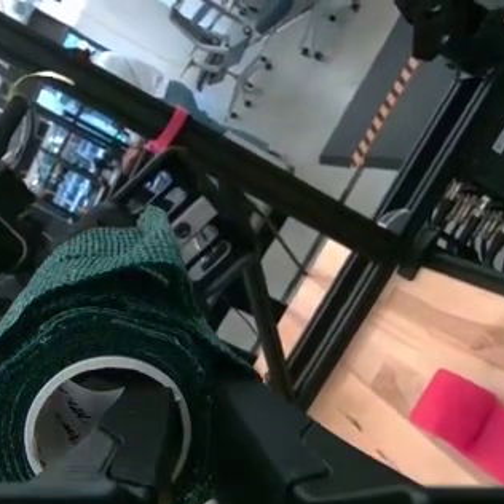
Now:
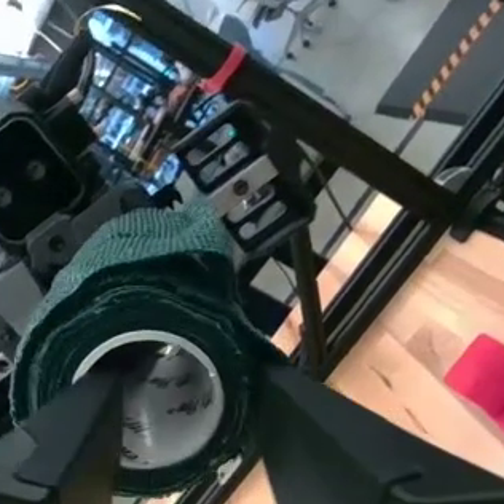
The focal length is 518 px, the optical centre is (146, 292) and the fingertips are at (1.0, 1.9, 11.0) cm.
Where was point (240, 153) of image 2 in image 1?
[178, 198]
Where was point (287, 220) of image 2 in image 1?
[234, 258]
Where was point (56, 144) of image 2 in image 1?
out of view
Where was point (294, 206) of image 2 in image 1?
[238, 244]
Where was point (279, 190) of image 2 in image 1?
[222, 230]
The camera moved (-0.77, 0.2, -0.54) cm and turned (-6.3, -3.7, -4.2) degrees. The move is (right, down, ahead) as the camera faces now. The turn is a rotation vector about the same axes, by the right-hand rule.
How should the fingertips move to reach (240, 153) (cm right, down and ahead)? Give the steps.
Match in image 1: (178, 198)
Lens distortion: small
Corrected for the turn = (178, 198) rotated by (6.3, 3.7, 4.2) degrees = (222, 141)
Shift in x = 222 - 240 = -18 px
Pixels from centre = 222 - 146 = 76 px
Depth = (focal length * move right - pixels from centre * move ahead) / shift = (518 * (-0.77) - 76 * (-0.54)) / (-18) = (-398.86 - (-41.04)) / (-18) = -357.82 / (-18) = 19.9 cm
Right of the camera = (x - centre x) * depth / focal length = (240 - 146) * 19.9 / 518 = 3.6 cm
Down from the camera = (y - centre y) * depth / focal length = (153 - 292) * 19.9 / 518 = -5.3 cm
From the fingertips = (right, down, depth) - fingertips = (3.6, -5.3, 19.9) - (1.0, 1.9, 11.0) = (2.6, -7.2, 8.9) cm
Between the fingers? no
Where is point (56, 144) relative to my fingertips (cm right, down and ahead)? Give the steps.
Match in image 1: out of view, so can't triangulate
Depth ≈ 21.3 cm
Right of the camera = (x - centre x) * depth / focal length = (56 - 146) * 21.3 / 518 = -3.7 cm
Down from the camera = (y - centre y) * depth / focal length = (144 - 292) * 21.3 / 518 = -6.1 cm
From the fingertips = (right, down, depth) - fingertips = (-3.7, -6.1, 21.3) - (1.0, 1.9, 11.0) = (-4.7, -8.0, 10.3) cm
Between the fingers? no
